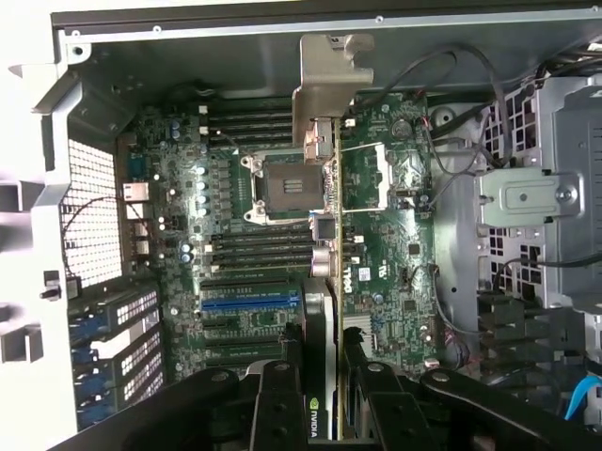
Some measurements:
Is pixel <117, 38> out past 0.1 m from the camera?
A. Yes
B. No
A
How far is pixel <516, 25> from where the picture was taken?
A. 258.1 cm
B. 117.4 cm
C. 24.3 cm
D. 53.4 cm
C
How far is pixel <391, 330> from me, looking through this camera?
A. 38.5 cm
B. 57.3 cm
A
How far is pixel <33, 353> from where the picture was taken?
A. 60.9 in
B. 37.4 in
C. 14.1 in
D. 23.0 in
C
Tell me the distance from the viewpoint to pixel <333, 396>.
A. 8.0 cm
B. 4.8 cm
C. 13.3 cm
C
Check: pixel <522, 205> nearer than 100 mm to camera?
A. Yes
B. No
B
